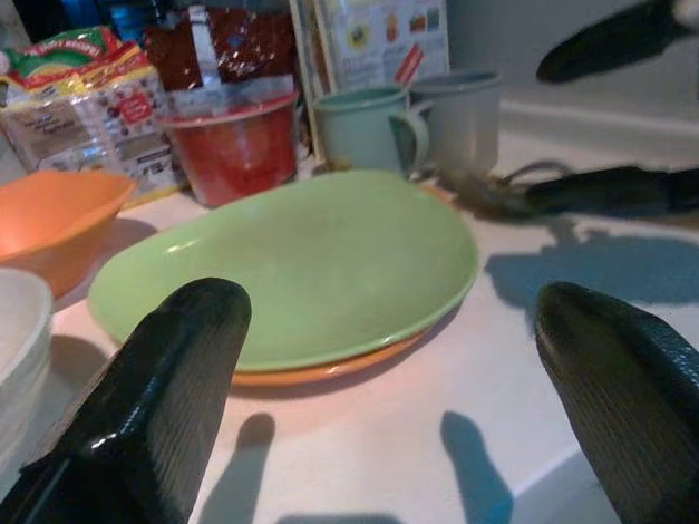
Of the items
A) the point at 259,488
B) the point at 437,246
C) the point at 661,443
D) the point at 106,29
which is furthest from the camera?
the point at 106,29

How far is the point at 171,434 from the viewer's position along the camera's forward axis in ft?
0.213

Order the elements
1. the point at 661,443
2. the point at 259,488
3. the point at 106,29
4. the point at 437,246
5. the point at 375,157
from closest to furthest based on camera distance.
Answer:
the point at 661,443 → the point at 259,488 → the point at 437,246 → the point at 375,157 → the point at 106,29

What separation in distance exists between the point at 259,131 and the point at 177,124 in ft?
0.220

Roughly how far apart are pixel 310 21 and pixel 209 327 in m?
0.433

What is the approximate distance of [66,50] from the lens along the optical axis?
1.563 ft

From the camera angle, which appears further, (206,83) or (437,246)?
(206,83)

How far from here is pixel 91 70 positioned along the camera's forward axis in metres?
0.442

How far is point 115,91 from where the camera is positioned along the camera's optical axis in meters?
0.428

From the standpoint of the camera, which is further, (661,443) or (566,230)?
(566,230)

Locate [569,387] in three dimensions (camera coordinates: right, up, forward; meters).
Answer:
(0.042, -0.024, 0.087)

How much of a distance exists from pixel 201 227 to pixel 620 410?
316mm

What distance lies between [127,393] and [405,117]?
1.112 feet

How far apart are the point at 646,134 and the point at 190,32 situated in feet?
1.410

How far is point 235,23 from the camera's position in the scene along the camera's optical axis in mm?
462

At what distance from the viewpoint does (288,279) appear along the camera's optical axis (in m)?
0.286

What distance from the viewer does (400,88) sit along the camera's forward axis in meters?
0.419

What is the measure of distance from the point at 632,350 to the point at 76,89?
49.2 centimetres

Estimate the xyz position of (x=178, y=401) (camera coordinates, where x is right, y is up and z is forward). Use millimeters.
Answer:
(-25, -21, 67)

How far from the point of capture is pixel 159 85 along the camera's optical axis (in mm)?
452

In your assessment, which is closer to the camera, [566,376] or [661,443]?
[661,443]

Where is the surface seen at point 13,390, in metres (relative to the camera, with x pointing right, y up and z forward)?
(-0.110, -0.042, 0.149)

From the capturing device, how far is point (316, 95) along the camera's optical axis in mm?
483
